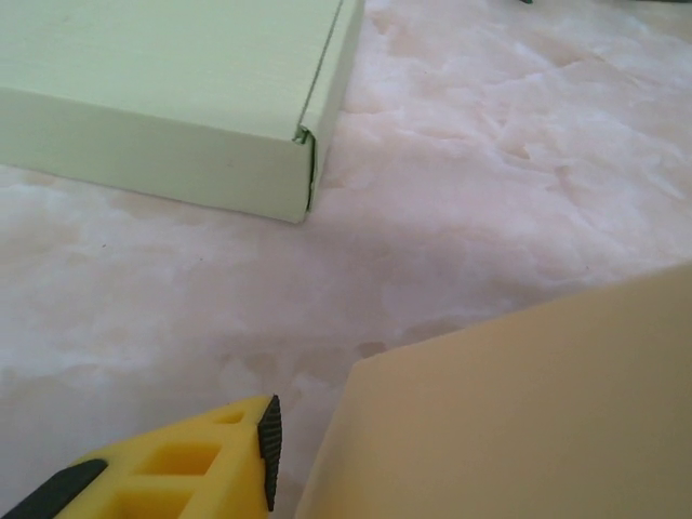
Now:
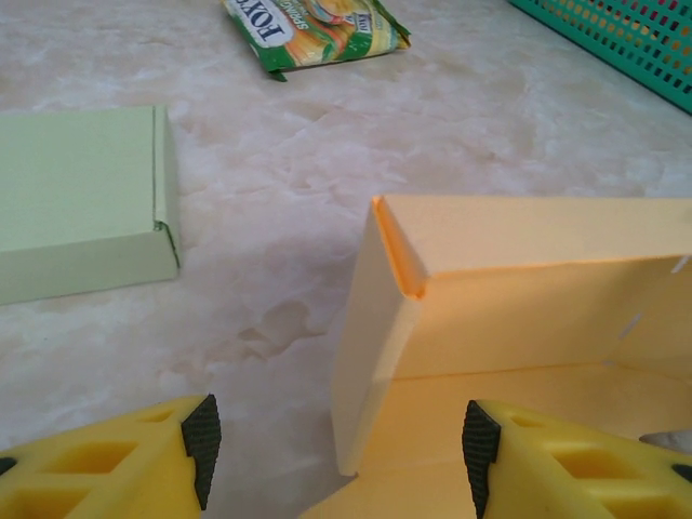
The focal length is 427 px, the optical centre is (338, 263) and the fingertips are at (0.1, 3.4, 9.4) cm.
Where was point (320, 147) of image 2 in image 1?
[557, 106]
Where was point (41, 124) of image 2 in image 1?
out of view
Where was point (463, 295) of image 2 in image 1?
out of view
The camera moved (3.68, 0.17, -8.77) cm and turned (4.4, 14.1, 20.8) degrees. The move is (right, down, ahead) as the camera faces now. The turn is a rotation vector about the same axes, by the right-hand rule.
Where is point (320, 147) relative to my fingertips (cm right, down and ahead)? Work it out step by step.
Same point in image 1: (557, 106)
Lens distortion: small
Corrected for the turn = (557, 106) rotated by (-4.4, -14.1, -20.8) degrees = (379, 109)
Disparity in x = 379 - 320 = 59 px
Pixels from centre = 379 - 338 = 41 px
Depth = (focal length * move right - pixels from centre * move ahead) / disparity = (427 * 3.68 - 41 * (-8.77)) / 59 = (1571.36 - (-359.57)) / 59 = 1930.93 / 59 = 32.7 cm
Right of the camera = (x - centre x) * depth / focal length = (320 - 338) * 32.7 / 427 = -1.4 cm
Down from the camera = (y - centre y) * depth / focal length = (147 - 263) * 32.7 / 427 = -8.9 cm
From the fingertips = (right, down, depth) - fingertips = (-1.4, -8.9, 32.7) - (0.1, 3.4, 9.4) = (-1.5, -12.3, 23.3) cm
Would the fingertips close on that exact spot? no
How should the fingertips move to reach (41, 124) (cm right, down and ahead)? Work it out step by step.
Same point in image 1: out of view, so can't triangulate
Depth by eye ≈ 24.0 cm
Right of the camera ≈ -17.0 cm
Down from the camera ≈ -7.9 cm
From the fingertips = (right, down, depth) - fingertips = (-17.0, -7.9, 24.0) - (0.1, 3.4, 9.4) = (-17.1, -11.3, 14.6) cm
Would the fingertips close on that exact spot? no
